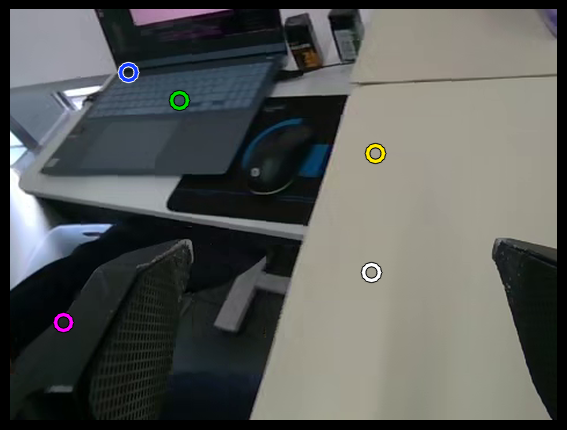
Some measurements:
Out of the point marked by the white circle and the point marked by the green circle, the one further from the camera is the point marked by the green circle.
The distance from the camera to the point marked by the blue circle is 83.8 cm.
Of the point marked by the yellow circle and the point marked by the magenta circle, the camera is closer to the point marked by the magenta circle.
